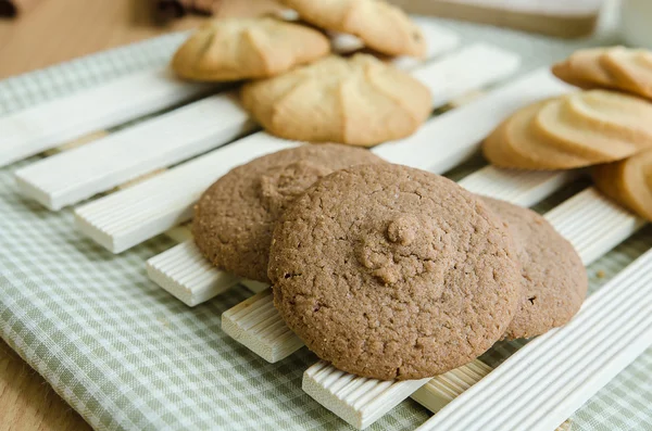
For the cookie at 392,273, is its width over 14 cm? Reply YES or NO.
NO.

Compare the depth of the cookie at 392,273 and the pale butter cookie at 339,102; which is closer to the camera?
The cookie.

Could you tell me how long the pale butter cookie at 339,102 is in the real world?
5.8 cm.

